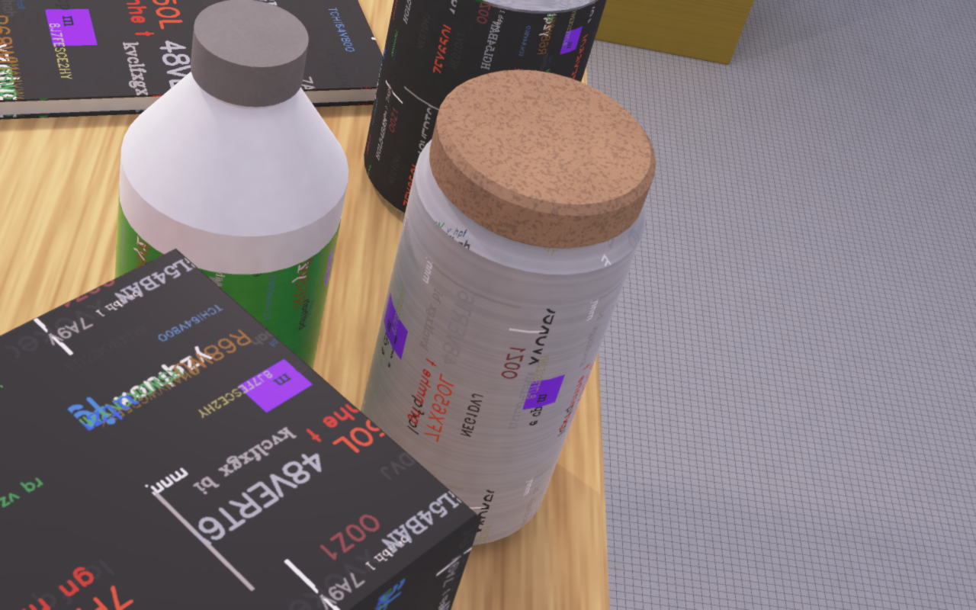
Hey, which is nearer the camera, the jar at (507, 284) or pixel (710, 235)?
the jar at (507, 284)

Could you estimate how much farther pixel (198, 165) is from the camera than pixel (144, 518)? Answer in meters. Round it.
approximately 0.2 m

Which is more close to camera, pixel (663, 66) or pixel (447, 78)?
pixel (447, 78)

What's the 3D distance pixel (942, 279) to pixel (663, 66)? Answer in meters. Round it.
approximately 0.6 m

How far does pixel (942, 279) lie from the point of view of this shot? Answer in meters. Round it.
approximately 2.1 m

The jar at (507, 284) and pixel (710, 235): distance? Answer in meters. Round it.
approximately 1.7 m

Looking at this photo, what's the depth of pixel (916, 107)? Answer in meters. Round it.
approximately 2.4 m

